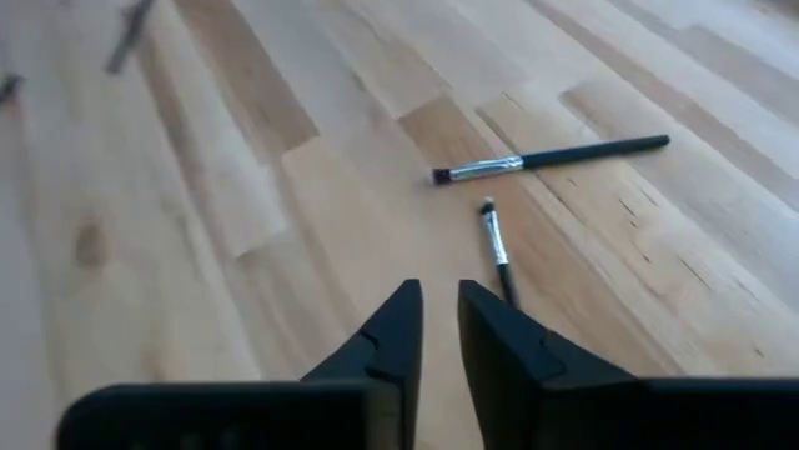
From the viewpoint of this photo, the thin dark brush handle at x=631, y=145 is twenty-two centimetres away.
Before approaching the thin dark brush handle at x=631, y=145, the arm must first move eleven centimetres right and two centimetres up.
